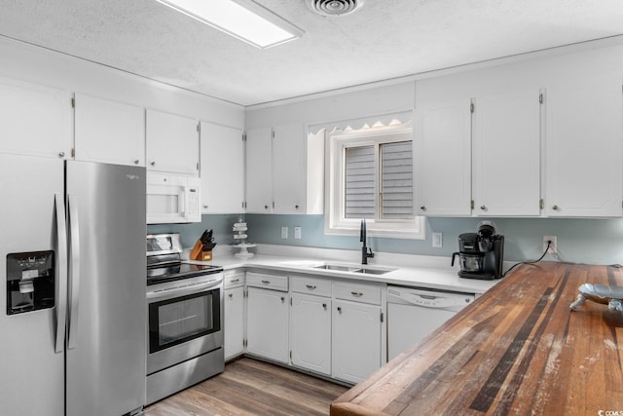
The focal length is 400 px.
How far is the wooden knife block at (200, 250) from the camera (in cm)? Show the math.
Opposite edges: (189, 254), (212, 254)
Physical size ≈ 20.9 cm
Size in the image = 212 − 189 = 23 px
Depth = focal length × physical size / size in the image = 400 × 20.9 / 23 = 363.5 cm
